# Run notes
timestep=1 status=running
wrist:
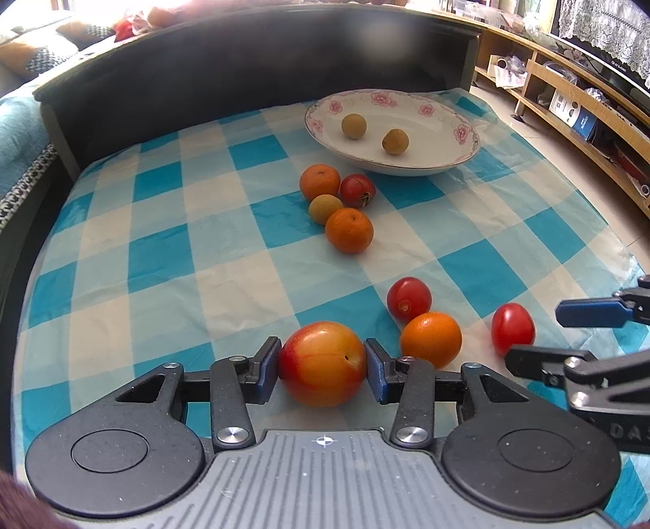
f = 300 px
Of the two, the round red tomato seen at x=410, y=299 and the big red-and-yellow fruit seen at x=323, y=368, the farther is the round red tomato.
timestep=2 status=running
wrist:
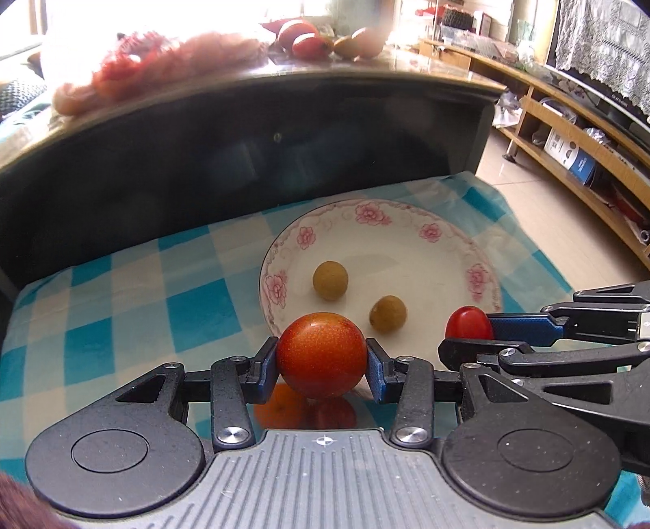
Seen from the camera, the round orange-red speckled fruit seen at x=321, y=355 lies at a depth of 0.118 m.
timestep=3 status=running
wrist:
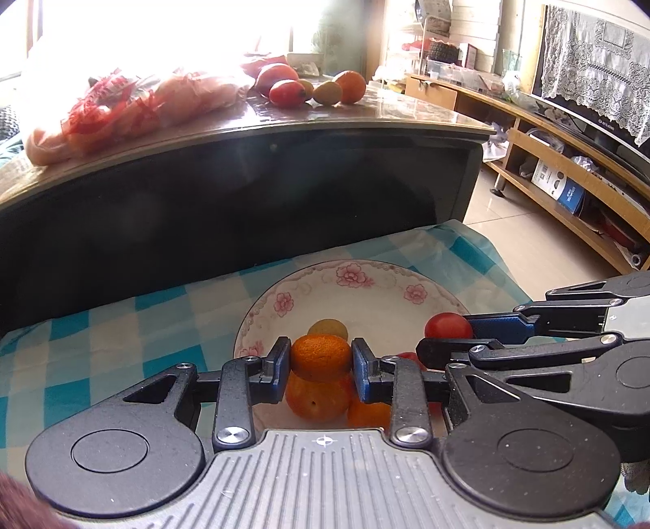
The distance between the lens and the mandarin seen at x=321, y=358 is 0.131 m.
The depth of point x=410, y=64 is 1.494 m.
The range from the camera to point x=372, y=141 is 0.238 m.
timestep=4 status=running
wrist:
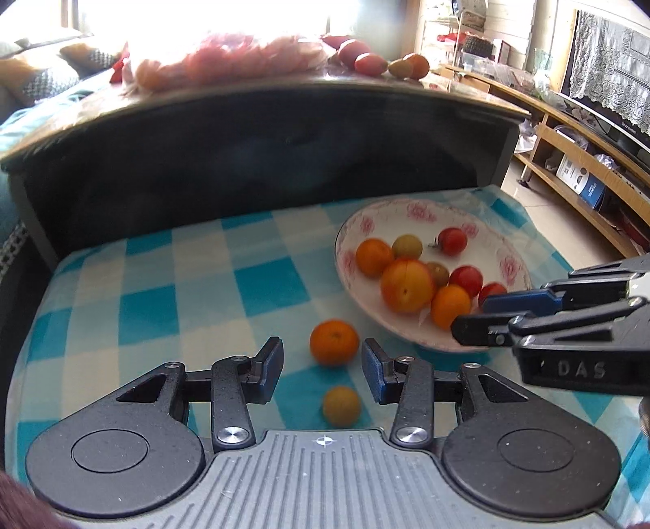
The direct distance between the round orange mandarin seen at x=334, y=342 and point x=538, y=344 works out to 0.123 m.
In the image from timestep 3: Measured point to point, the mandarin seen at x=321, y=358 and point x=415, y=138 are 0.218 m apart.
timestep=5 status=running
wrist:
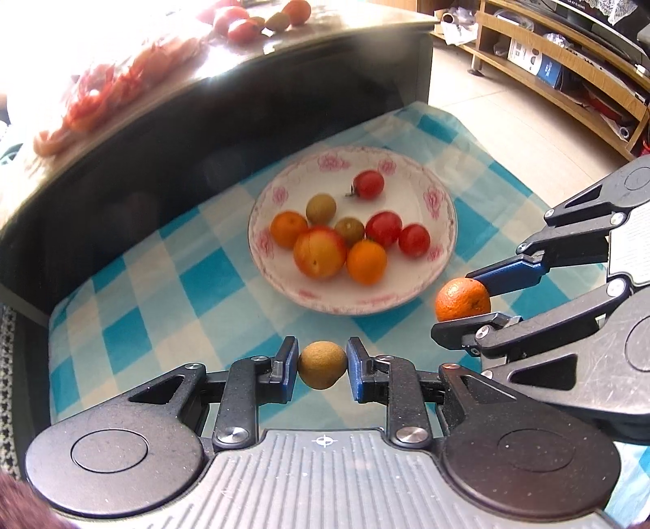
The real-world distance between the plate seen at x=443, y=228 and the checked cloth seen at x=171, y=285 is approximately 0.256 m.
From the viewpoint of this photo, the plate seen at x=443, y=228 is 0.235 m away.
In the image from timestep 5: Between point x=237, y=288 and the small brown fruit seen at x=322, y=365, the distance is 0.155 m.
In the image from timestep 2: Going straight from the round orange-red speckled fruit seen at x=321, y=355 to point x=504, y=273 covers 0.214 m.
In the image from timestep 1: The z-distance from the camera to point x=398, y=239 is 0.217 m.
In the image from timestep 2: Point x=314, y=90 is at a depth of 0.211 m.
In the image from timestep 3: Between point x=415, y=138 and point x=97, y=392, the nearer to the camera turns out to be point x=97, y=392.
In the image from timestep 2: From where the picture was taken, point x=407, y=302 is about 0.222 m away.
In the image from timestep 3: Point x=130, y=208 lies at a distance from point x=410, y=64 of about 1.928 m.
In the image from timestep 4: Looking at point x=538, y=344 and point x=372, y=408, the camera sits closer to point x=538, y=344.
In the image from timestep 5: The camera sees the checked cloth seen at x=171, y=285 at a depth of 0.272 m.
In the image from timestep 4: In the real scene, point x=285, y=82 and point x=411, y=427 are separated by 0.251 m, point to point.
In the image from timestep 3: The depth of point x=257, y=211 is 0.247 m.
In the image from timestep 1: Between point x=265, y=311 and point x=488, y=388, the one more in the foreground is point x=488, y=388.
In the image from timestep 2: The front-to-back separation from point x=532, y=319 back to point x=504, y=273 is 0.118 m.
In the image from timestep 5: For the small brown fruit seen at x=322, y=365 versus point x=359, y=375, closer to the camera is point x=359, y=375.
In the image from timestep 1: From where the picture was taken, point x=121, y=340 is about 0.162 m away.
